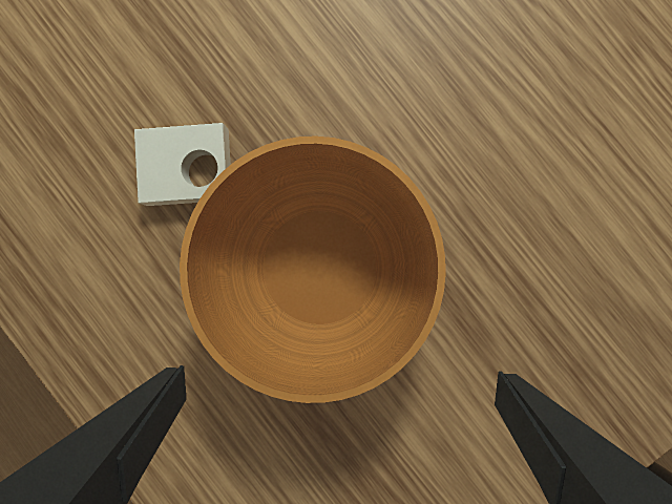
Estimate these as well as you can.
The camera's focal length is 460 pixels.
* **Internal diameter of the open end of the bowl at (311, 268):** 6 inches
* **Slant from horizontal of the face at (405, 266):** 53°
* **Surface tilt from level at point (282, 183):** 58°
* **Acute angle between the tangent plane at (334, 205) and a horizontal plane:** 40°
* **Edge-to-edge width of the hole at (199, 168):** 1 inch
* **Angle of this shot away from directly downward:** 2°
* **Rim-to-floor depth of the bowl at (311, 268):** 3 inches
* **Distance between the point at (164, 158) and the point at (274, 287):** 5 inches
